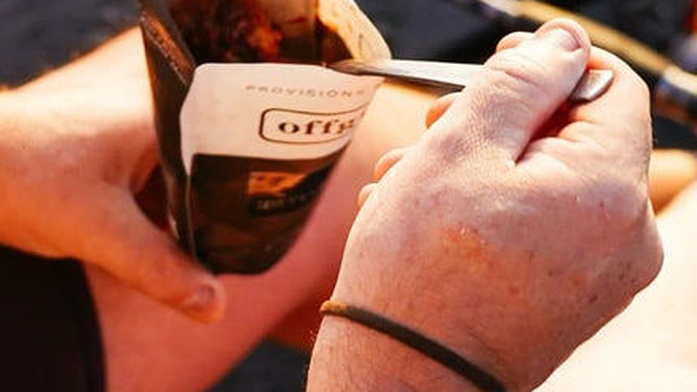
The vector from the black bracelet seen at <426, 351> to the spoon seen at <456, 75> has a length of 11 cm.
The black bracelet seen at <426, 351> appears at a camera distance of 90 cm.
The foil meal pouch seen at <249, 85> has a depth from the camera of 94 cm.
